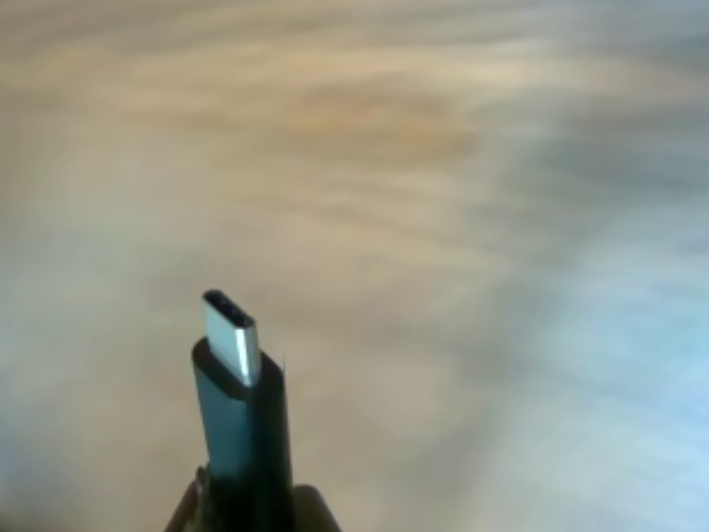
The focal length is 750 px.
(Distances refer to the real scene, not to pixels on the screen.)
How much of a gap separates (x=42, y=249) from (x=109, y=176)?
0.067m

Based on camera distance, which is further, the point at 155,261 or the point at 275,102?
the point at 155,261

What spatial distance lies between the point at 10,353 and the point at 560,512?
0.265 m

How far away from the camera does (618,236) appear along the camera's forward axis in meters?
0.156

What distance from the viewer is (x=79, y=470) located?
1.228ft

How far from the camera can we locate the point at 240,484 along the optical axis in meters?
0.082

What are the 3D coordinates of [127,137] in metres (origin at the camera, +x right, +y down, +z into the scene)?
(-0.069, -0.039, 0.221)

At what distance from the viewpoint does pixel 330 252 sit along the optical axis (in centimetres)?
20.0

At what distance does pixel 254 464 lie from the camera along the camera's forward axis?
8.0 centimetres

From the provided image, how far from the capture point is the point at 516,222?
16.6 centimetres

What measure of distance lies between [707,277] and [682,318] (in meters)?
0.011

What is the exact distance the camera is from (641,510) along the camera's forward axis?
0.621 feet

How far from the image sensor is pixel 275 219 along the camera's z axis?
0.205 metres

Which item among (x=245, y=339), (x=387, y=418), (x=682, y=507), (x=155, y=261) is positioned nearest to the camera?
(x=245, y=339)

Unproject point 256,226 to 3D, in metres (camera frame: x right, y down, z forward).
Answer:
(-0.028, -0.011, 0.211)

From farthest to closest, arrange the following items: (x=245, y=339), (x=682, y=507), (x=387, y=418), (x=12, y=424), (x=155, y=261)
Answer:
(x=12, y=424), (x=155, y=261), (x=387, y=418), (x=682, y=507), (x=245, y=339)

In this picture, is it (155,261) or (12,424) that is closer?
(155,261)

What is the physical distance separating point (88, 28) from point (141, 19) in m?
0.023

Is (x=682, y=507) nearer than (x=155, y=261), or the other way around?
(x=682, y=507)

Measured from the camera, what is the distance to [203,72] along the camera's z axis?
0.628 feet

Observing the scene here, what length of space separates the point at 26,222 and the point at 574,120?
0.214 m

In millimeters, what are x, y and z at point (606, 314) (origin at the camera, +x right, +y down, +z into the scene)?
(53, 10, 167)
